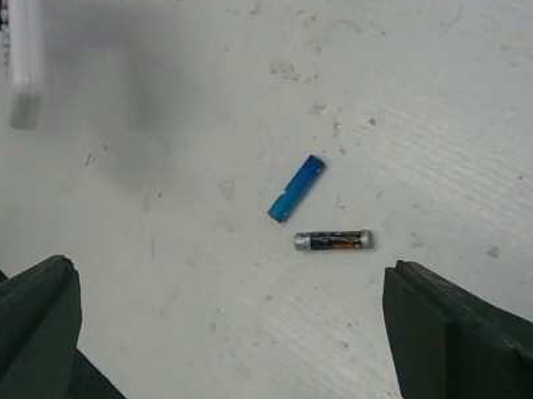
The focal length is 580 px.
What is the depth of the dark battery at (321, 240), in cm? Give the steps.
Actual size ≈ 4.3 cm
Edges: (294, 241), (373, 239)
Size in the image = √((373 - 294)² + (241 - 239)²) = 79 px
Distance from the camera = focal length × actual size / size in the image = 580 × 4.3 / 79 = 31.6 cm
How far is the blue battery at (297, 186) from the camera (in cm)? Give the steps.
Actual size ≈ 4.2 cm
Edges: (275, 218), (319, 158)
Size in the image = √((319 - 275)² + (218 - 158)²) = 74 px
Distance from the camera = focal length × actual size / size in the image = 580 × 4.2 / 74 = 32.9 cm
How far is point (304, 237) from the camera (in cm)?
31.6
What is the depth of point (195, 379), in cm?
34.1
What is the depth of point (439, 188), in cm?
29.7
